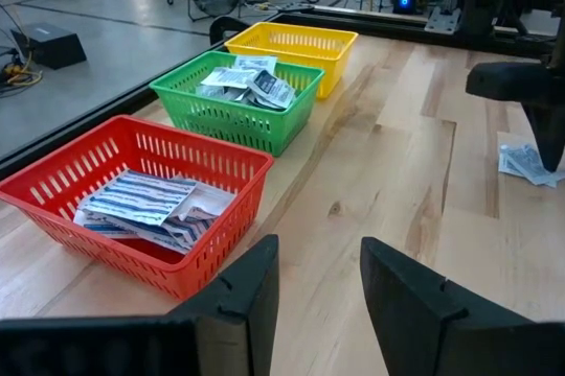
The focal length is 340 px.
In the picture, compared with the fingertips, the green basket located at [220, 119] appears higher.
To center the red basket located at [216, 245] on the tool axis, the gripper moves 5.9 centimetres left and 5.1 centimetres down.
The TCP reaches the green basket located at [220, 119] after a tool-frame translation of 8.0 centimetres left, 0.9 centimetres up and 23.5 centimetres forward.
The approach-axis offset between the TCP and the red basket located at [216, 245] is 9.4 centimetres.
